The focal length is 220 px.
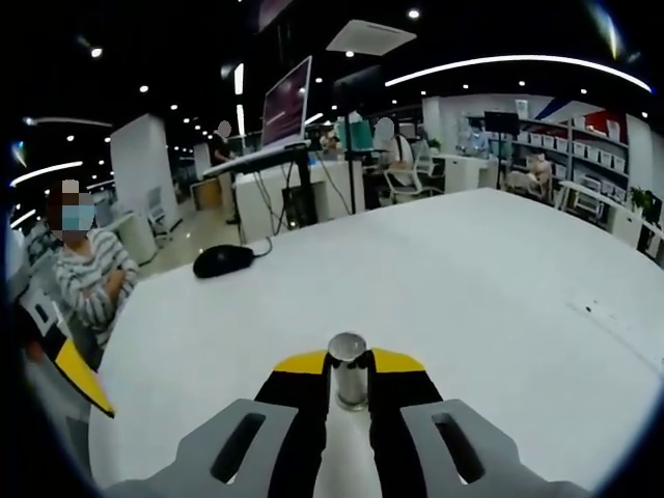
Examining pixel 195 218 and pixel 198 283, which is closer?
pixel 198 283

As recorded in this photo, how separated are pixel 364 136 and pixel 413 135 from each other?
14.813ft

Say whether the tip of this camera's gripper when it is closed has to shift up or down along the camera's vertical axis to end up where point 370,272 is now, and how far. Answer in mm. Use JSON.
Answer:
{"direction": "up", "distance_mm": 38}

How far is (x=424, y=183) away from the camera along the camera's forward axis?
338.5 cm

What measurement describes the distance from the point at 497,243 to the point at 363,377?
34.6 centimetres

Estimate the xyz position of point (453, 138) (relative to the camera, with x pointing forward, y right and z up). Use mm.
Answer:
(4660, 2898, 3013)

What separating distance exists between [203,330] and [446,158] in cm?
358.6

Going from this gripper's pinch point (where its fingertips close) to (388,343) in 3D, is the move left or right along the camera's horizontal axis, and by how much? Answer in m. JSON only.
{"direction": "right", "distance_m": 0.035}

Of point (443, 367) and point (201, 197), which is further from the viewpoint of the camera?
point (201, 197)

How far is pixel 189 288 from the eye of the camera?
10.83 inches

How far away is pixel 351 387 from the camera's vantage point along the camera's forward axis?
115 mm

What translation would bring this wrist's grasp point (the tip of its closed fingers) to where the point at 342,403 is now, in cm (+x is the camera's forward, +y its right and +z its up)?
(0.4, -0.4, -4.4)

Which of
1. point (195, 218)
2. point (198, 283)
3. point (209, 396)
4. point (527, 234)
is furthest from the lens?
point (195, 218)

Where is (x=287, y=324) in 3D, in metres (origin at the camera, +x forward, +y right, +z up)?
(0.209, -0.055, -0.071)

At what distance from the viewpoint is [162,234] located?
9.099 ft

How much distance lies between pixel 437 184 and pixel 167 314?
374.5 cm

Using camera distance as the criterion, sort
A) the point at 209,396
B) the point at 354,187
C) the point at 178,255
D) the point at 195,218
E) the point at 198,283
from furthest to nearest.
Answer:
the point at 195,218
the point at 178,255
the point at 354,187
the point at 198,283
the point at 209,396

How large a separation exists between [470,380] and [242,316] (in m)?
0.231

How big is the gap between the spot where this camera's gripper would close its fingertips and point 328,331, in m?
0.075

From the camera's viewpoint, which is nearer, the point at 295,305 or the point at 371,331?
the point at 371,331

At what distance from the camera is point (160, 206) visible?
271.2 centimetres

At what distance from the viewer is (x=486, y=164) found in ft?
9.355

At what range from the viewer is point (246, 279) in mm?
291

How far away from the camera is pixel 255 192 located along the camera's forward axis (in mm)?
1755

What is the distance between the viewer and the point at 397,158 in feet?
6.343

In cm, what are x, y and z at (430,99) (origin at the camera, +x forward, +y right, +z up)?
(453.9, 235.5, 419.0)

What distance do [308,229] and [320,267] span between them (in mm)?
156
